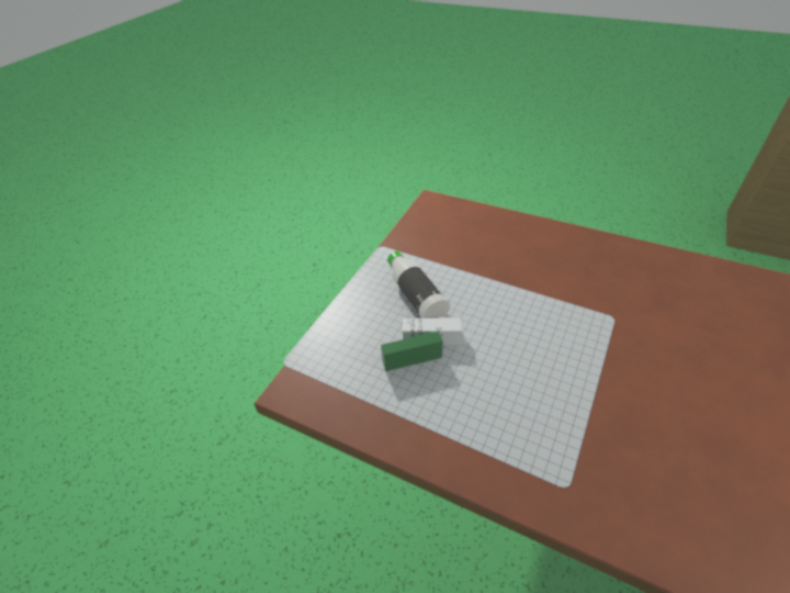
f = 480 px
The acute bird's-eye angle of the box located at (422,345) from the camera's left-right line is 15 deg.
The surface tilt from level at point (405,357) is 90 deg.
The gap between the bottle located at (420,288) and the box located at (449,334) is 0.4 inches.
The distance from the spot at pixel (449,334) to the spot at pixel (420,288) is 3.7 inches.
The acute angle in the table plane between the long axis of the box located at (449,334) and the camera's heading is 86 deg.
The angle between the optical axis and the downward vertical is 45 deg.
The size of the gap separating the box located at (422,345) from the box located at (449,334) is 0.2 inches.
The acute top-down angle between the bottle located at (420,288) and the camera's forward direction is 24 deg.
